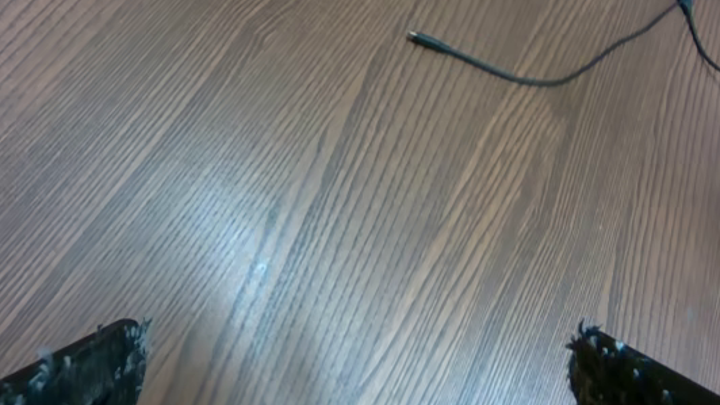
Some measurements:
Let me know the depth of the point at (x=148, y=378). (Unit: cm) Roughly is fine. 28
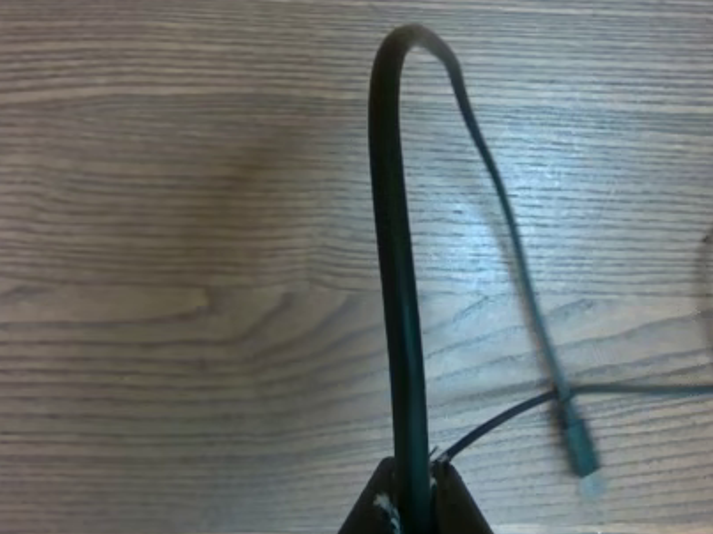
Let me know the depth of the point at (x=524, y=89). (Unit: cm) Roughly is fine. 26
